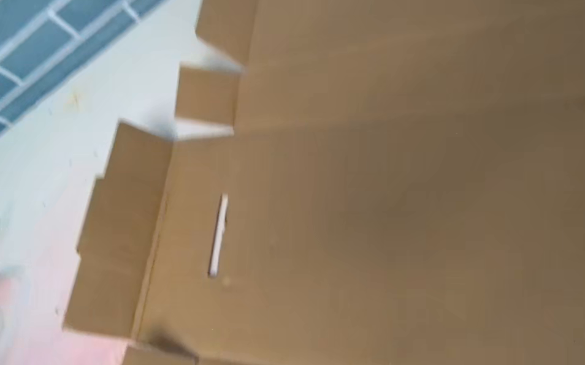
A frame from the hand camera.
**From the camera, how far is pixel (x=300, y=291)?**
roughly 26.6 centimetres

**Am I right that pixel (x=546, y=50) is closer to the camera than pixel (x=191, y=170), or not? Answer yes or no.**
yes

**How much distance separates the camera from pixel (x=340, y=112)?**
roughly 30.2 centimetres

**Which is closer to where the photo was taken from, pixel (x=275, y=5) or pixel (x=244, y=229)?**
pixel (x=244, y=229)

